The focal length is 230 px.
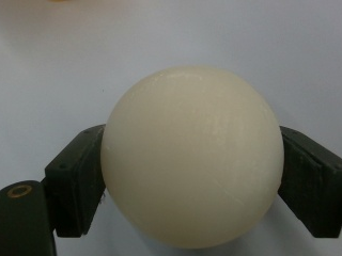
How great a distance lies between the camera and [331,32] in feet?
0.390

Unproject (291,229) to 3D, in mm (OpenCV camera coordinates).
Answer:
(53, 45, 101)

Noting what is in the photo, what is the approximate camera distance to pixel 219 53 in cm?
12.0

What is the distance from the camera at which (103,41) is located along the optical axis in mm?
127

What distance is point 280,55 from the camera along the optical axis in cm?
11.8

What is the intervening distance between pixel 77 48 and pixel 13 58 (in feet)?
0.122

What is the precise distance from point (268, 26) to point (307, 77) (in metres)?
0.033

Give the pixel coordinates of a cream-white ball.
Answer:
[191, 155]

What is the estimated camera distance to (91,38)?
127 millimetres

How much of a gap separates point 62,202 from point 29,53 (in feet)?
0.329

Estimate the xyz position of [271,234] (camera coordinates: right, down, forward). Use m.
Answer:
(0.044, 0.047, 0.101)

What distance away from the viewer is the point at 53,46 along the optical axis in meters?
0.128

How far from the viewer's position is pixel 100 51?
12.5 centimetres

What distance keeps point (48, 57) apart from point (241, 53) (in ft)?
0.341

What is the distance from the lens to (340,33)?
0.388ft
